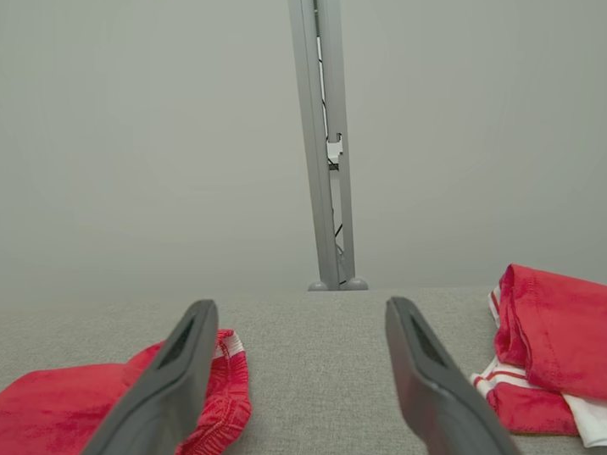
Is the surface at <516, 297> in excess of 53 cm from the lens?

Nope.

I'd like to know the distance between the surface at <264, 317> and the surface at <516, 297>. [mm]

Approximately 232 mm.

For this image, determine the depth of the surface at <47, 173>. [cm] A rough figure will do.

Approximately 78 cm.

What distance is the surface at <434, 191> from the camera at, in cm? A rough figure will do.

Approximately 71 cm.

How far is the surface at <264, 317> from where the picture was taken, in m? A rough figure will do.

Approximately 0.42 m.

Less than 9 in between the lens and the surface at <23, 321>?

Nope.

